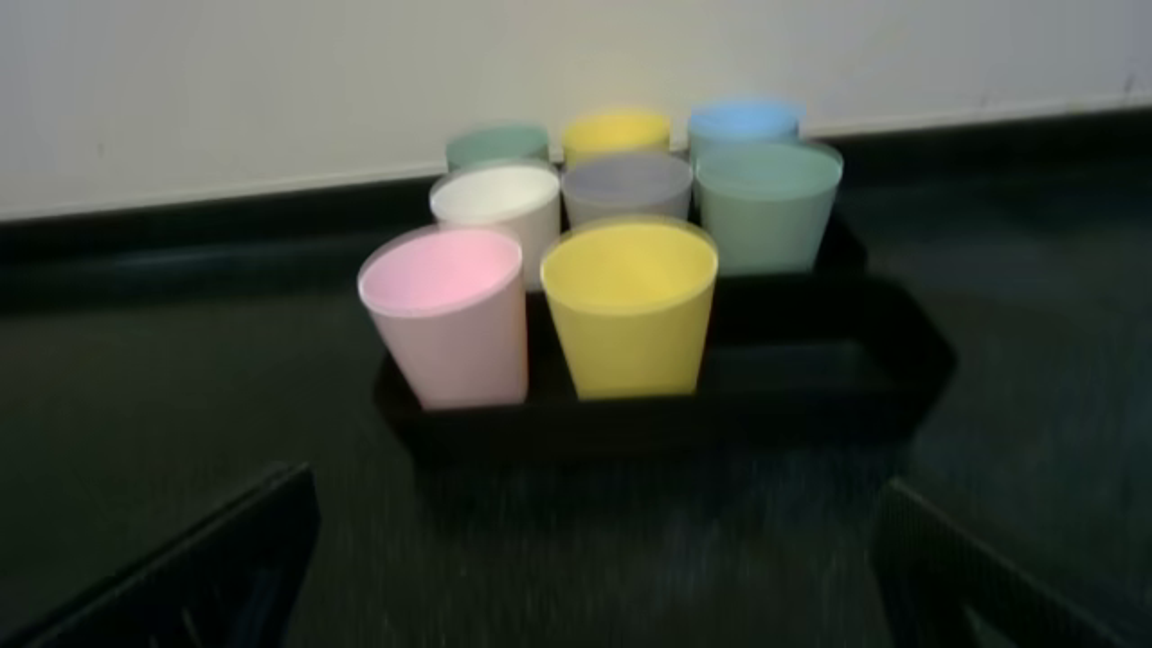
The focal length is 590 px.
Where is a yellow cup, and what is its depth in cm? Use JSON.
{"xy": [630, 269], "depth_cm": 28.2}
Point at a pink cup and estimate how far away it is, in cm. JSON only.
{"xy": [441, 285], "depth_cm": 28.4}
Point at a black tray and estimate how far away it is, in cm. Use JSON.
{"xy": [830, 360], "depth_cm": 31.0}
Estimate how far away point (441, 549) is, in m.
0.25
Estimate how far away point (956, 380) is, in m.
0.29
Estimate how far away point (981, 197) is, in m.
0.43
